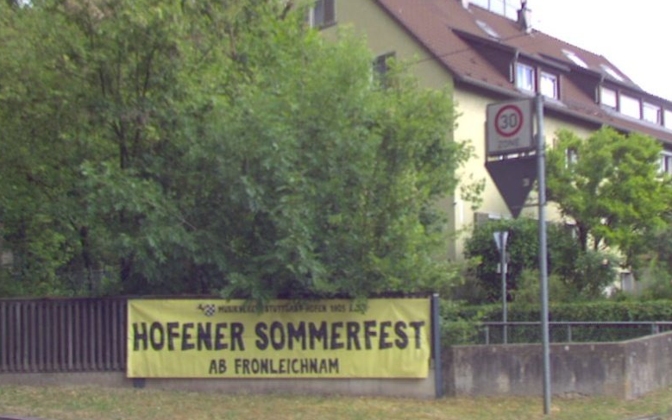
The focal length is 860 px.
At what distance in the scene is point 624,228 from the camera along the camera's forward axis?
25.3 metres

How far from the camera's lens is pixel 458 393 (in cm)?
1111

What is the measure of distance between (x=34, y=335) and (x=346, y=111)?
5064mm

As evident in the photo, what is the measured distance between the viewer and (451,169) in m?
15.6

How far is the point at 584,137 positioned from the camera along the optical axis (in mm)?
33498

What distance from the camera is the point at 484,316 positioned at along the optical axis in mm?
11409

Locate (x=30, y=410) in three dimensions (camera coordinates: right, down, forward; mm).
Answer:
(-3275, 2083, 8945)

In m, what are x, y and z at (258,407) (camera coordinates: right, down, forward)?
(-0.88, 2.16, 9.51)

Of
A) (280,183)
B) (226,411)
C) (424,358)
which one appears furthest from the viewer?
(280,183)

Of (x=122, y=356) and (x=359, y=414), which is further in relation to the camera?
(x=122, y=356)

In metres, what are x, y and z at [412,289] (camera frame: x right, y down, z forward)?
(1.01, 1.03, 11.42)

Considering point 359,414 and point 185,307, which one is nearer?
point 359,414

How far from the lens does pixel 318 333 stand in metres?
11.1

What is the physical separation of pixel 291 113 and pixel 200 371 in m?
3.55

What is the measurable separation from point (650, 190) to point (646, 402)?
15.5 meters

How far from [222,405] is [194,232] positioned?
283 cm

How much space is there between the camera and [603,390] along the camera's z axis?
1152 centimetres

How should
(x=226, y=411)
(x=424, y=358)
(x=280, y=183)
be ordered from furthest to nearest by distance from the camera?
(x=280, y=183) > (x=424, y=358) > (x=226, y=411)

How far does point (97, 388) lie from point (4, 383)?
1269 mm

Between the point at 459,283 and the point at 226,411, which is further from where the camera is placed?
the point at 459,283

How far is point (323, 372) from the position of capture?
1106cm

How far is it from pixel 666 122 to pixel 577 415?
3357 cm

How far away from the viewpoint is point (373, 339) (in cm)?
1109
